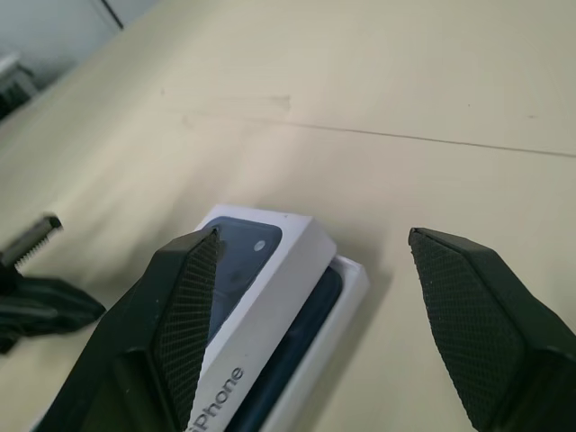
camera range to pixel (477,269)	7.1 centimeters.
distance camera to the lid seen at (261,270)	16.1 centimeters.
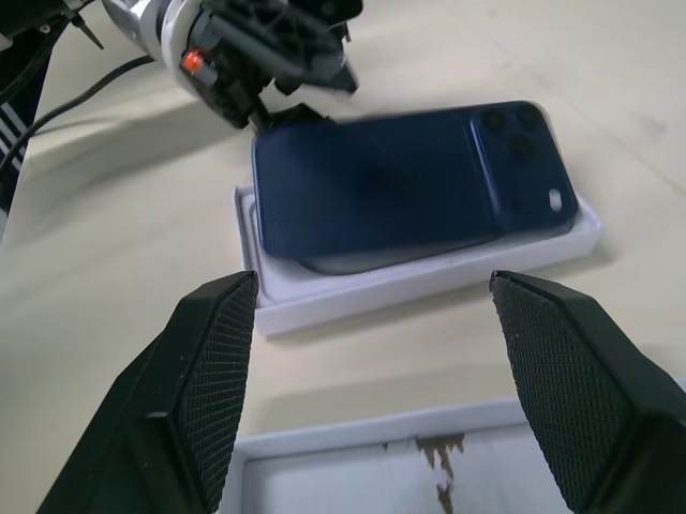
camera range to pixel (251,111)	23.3 centimeters.
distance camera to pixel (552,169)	21.0 centimeters.
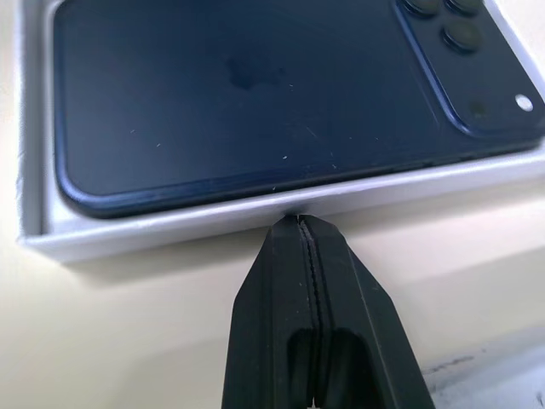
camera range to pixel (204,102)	9.4 centimeters.
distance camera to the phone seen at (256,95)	9.7 centimeters.
